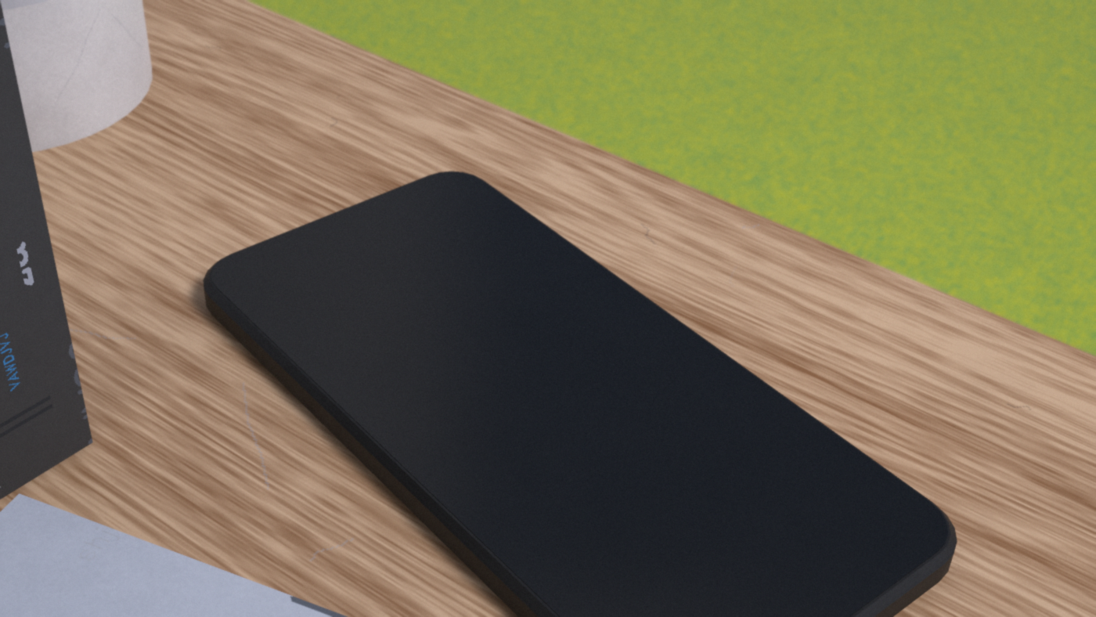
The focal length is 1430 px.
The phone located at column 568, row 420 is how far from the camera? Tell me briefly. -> About 28.6 cm.
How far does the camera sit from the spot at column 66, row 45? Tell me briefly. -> Close to 35.9 cm.
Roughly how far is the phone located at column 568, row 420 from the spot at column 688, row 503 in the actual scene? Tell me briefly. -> It comes to 3.1 cm.
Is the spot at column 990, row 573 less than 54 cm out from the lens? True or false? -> true
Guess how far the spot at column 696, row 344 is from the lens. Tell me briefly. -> 30.6 cm.
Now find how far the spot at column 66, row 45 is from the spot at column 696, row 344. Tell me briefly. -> Straight line: 17.7 cm.
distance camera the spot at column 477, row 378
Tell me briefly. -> About 29.4 cm.
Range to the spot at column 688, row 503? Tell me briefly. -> I'd say 26.9 cm.
